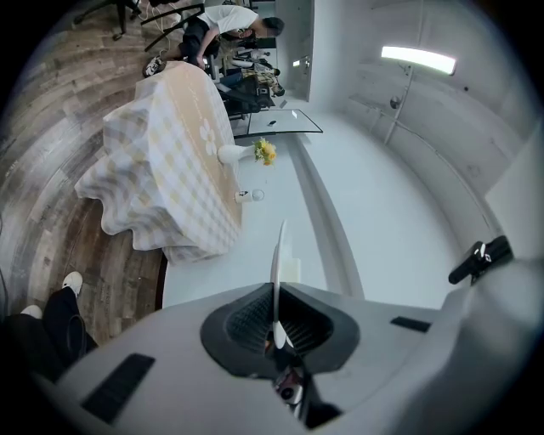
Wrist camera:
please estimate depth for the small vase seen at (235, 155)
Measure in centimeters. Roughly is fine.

64 cm

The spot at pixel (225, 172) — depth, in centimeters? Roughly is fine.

75 cm

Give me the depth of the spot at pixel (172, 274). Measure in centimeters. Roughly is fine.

81 cm

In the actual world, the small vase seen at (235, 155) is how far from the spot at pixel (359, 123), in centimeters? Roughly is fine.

304 cm

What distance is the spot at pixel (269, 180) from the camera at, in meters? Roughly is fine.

1.31 m

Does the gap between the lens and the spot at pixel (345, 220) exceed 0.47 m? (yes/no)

yes

